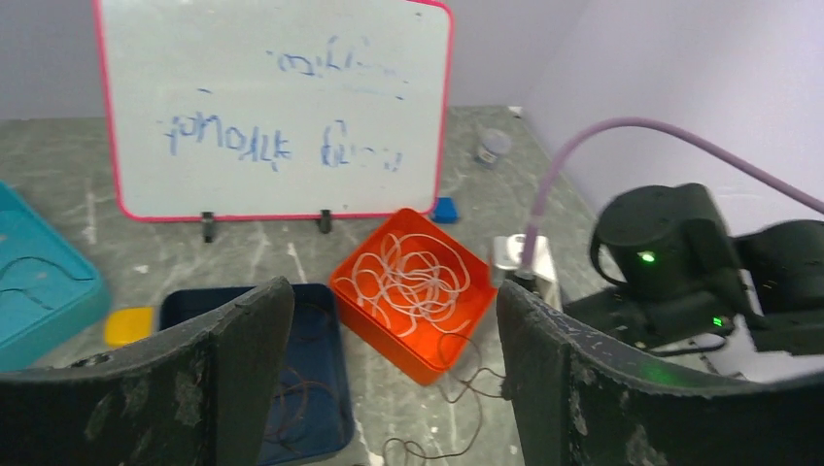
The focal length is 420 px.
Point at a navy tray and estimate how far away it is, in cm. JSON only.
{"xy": [310, 427], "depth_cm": 45.6}
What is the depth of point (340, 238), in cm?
61.7
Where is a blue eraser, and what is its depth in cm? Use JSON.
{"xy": [444, 214], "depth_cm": 68.9}
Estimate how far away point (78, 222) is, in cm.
50.3
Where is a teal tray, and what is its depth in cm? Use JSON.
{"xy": [73, 306], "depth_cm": 40.4}
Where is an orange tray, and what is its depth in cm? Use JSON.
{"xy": [413, 353], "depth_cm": 49.1}
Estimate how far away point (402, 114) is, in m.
0.589
